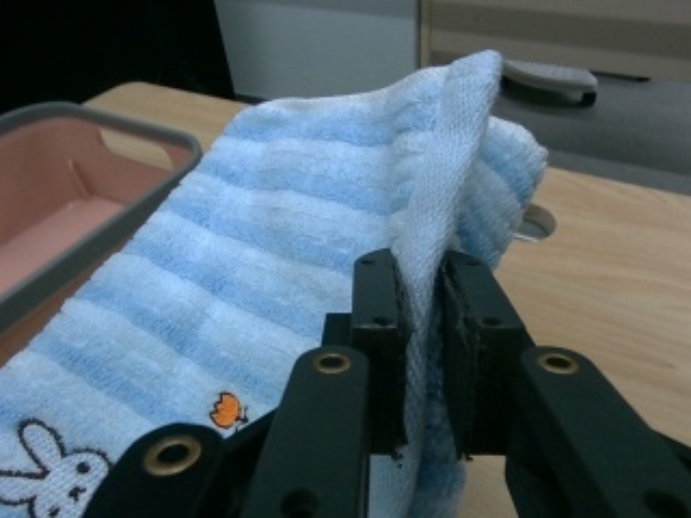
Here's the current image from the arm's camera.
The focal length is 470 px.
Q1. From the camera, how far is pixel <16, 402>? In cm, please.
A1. 9.8 cm

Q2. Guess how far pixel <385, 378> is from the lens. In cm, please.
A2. 7.6 cm

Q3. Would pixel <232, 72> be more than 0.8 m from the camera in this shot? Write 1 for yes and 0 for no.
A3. 1

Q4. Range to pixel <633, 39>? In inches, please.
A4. 42.6 in

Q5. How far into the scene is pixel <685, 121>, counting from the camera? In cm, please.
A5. 150.1 cm

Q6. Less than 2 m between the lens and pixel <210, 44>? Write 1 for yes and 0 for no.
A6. 1

